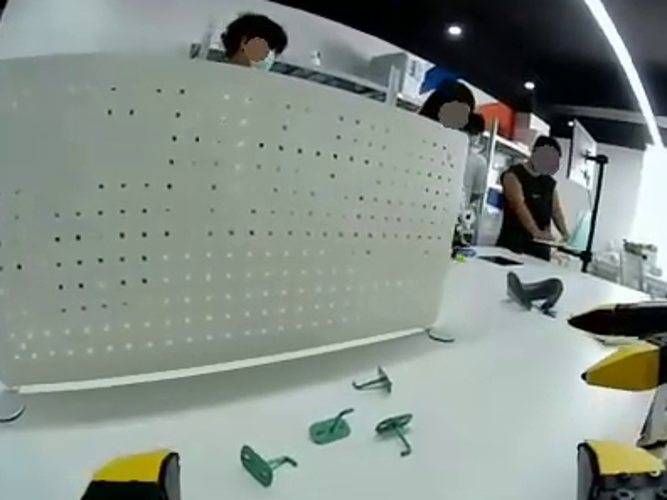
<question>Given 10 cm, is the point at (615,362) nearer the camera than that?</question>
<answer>nope</answer>
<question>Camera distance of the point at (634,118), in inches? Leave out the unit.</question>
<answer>135.2</answer>
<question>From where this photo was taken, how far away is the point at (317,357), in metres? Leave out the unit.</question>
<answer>0.502</answer>
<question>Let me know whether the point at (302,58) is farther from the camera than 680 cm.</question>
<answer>nope</answer>
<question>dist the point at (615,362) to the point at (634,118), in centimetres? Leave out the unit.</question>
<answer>554.9</answer>
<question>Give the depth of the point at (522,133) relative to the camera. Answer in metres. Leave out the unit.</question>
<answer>4.497</answer>
